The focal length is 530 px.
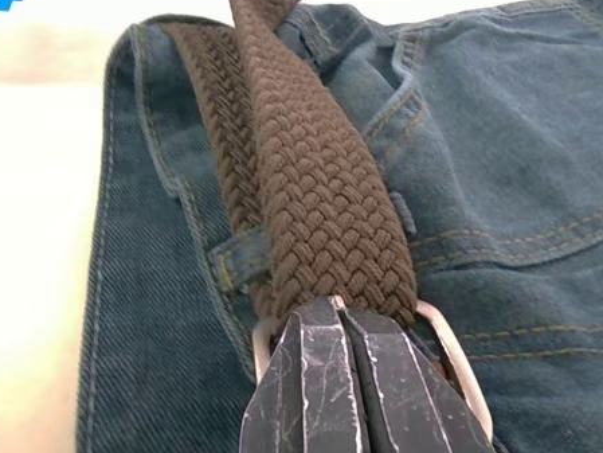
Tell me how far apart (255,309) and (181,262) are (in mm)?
31

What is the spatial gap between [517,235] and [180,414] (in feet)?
0.329

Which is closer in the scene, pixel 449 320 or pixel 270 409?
pixel 270 409

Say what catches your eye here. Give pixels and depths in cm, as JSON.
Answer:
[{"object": "silver buckle", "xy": [465, 382], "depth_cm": 9.4}]

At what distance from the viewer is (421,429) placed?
6.1 cm

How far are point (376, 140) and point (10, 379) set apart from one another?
11.4 centimetres

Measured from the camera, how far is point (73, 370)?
0.121m

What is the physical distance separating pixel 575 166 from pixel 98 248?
15.0cm

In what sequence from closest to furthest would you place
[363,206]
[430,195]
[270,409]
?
[270,409] → [363,206] → [430,195]

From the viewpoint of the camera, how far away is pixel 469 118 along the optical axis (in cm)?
19.2

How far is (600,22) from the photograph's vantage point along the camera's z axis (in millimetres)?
265

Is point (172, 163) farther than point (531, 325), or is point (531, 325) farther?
point (172, 163)

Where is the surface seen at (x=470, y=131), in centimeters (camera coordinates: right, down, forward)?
(5.9, -3.3, 18.7)

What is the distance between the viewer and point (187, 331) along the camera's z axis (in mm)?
121

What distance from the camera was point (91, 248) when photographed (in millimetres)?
141

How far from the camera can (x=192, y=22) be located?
6.96 inches

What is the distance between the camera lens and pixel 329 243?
0.107 m

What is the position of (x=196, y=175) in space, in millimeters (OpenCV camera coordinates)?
(-29, -14, 149)
